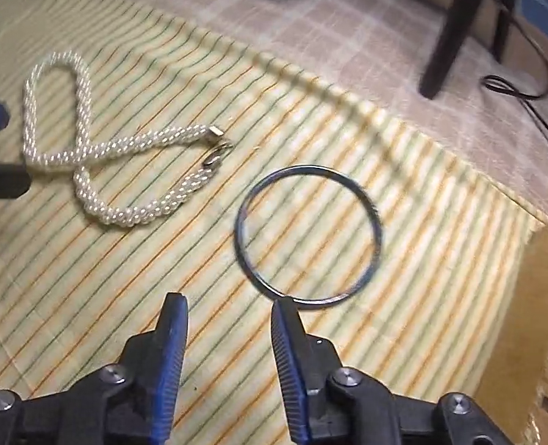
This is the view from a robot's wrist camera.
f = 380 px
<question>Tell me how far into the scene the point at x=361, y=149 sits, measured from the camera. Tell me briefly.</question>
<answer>Around 0.196 metres.</answer>
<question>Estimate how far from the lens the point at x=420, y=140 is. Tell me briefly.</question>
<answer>Around 0.202 metres.</answer>
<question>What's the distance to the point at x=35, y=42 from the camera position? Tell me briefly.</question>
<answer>Somewhere near 0.203 metres.</answer>
